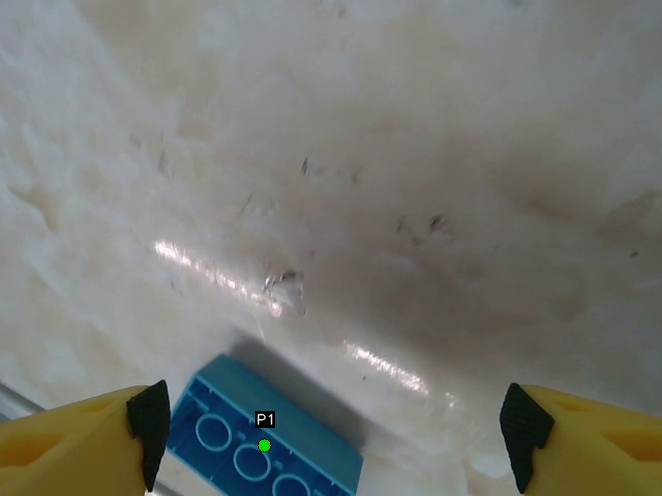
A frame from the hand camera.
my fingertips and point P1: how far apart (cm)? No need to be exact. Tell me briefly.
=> From the end effector fingertips to point P1 it is 5 cm.
